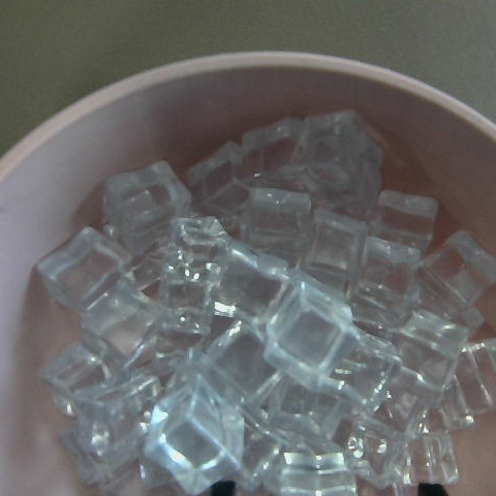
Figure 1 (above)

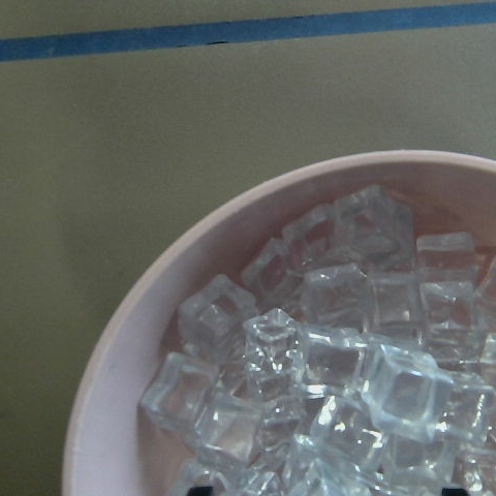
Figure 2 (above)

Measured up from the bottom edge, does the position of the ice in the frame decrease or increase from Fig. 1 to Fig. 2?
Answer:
Decrease.
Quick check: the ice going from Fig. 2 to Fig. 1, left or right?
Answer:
Left.
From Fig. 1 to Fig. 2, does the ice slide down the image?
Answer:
Yes.
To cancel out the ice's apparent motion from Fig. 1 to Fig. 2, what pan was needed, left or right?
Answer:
Right.
